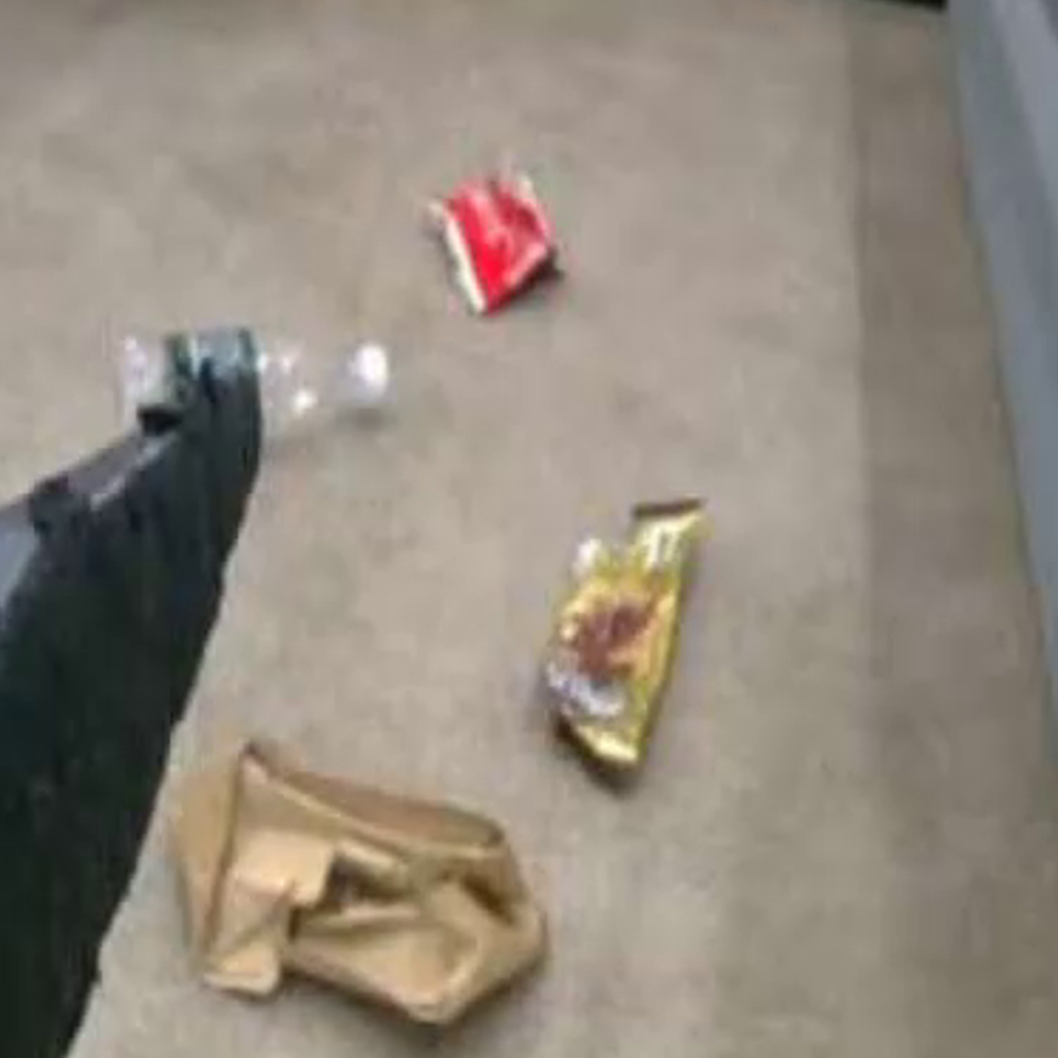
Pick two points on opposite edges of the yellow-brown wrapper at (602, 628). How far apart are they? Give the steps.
Actual size ~ 7.6 cm
Endpoints: (555, 619), (675, 644)
Apparent size = sqrt((675 - 555)**2 + (644 - 619)**2) = 123 px
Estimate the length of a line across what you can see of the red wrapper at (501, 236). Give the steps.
Actual size ~ 8.5 cm
Endpoints: (451, 262), (545, 215)
Apparent size = sqrt((545 - 451)**2 + (262 - 215)**2) = 105 px
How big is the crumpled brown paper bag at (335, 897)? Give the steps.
Actual size ~ 17.7 cm
Endpoints: (173, 843), (533, 964)
Apparent size = sqrt((533 - 173)**2 + (964 - 843)**2) = 380 px
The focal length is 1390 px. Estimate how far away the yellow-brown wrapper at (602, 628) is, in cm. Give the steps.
Depth = focal length * actual size / apparent size = 1390 * 7.6 / 123 = 85.9 cm
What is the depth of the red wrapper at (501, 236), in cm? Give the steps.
Depth = focal length * actual size / apparent size = 1390 * 8.5 / 105 = 112.5 cm
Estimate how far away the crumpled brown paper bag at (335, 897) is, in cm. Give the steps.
Depth = focal length * actual size / apparent size = 1390 * 17.7 / 380 = 64.7 cm
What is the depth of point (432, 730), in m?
0.782
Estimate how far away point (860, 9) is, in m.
1.938
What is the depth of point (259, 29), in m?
1.575
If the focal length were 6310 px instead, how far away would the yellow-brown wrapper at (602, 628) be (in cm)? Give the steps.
Depth = focal length * actual size / apparent size = 6310 * 7.6 / 123 = 389.9 cm
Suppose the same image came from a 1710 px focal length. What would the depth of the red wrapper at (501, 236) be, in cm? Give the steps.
Depth = focal length * actual size / apparent size = 1710 * 8.5 / 105 = 138.4 cm
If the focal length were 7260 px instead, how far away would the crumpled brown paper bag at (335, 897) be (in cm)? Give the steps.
Depth = focal length * actual size / apparent size = 7260 * 17.7 / 380 = 338.2 cm
